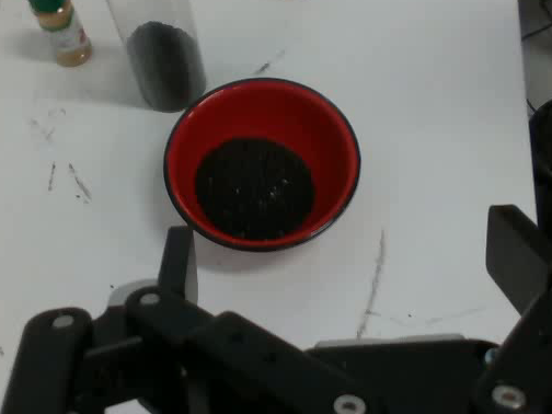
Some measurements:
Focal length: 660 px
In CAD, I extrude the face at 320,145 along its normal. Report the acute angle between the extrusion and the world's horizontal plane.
About 25°.
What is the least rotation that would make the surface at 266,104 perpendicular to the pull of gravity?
About 69°.
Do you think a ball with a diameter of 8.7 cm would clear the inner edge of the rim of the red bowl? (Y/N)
Y.
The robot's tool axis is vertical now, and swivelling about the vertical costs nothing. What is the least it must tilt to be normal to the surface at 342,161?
About 69°.
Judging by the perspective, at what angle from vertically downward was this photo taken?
About 25°.
